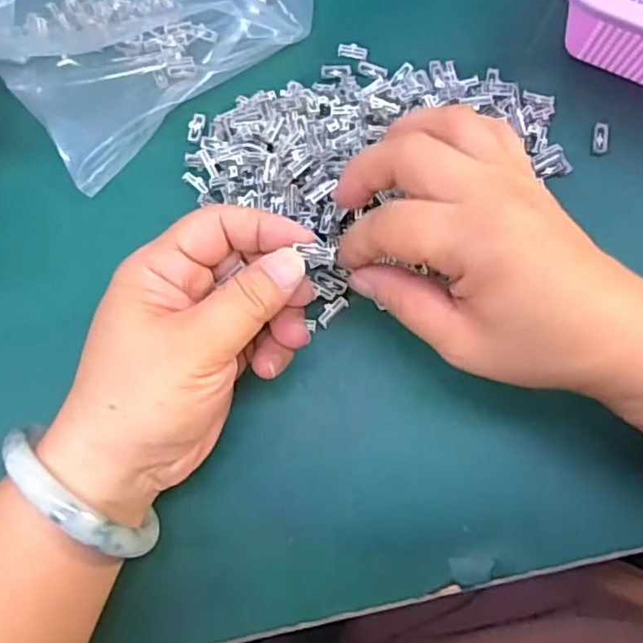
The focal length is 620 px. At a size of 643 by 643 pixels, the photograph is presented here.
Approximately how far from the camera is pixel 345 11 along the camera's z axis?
1.115 ft

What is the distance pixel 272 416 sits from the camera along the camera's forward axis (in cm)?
29.6

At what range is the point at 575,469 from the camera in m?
0.292

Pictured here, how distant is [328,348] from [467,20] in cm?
20.6

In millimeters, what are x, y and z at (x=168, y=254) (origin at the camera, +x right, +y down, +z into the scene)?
(-59, -28, 236)

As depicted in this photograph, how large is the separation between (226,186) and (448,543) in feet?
0.636

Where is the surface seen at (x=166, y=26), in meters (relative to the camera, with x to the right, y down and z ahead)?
(-0.089, -0.171, 0.333)

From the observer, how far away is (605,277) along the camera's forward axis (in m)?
0.226

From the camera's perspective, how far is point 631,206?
1.043 feet

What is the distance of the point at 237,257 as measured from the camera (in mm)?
256

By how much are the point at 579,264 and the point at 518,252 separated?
0.028m

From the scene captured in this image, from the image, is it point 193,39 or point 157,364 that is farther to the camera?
point 193,39

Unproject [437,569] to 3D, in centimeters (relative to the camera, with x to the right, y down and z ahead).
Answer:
(4.9, 10.1, 28.5)

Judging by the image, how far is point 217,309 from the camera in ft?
0.728

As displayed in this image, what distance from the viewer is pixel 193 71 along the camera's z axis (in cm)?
33.1

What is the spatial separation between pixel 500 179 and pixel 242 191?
134 millimetres

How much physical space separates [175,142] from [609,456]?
0.857 feet

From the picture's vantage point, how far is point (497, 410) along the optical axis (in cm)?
29.6

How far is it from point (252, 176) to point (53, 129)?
11.4 cm
